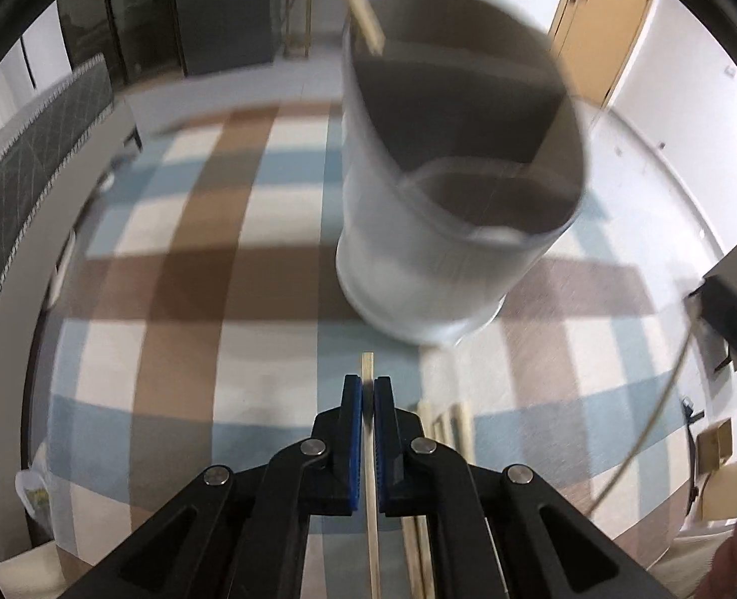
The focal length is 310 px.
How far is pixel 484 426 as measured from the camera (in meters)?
0.18

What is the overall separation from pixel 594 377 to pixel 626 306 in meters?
0.11

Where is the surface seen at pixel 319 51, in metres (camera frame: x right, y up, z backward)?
(-0.274, 1.437, -1.348)

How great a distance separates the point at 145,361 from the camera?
17.6 cm

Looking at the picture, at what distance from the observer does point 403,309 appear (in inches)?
6.39

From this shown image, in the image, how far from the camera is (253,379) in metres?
0.18

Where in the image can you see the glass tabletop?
(632, 180)

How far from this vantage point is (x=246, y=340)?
194 mm

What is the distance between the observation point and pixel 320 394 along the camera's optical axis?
0.598 ft

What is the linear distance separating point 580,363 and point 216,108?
1365 mm

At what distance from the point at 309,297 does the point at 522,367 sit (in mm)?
162

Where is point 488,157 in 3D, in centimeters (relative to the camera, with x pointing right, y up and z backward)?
(6.1, 7.3, -13.8)

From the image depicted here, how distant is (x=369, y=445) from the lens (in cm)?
12.7

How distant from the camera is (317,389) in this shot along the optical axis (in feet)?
0.60

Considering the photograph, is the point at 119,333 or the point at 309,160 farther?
the point at 309,160

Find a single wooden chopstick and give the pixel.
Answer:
(373, 496)

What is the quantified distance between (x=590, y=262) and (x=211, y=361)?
0.36 m

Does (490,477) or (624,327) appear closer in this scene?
(490,477)

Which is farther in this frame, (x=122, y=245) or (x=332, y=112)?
(x=332, y=112)

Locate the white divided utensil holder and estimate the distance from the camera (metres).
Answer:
(432, 270), 0.129 metres
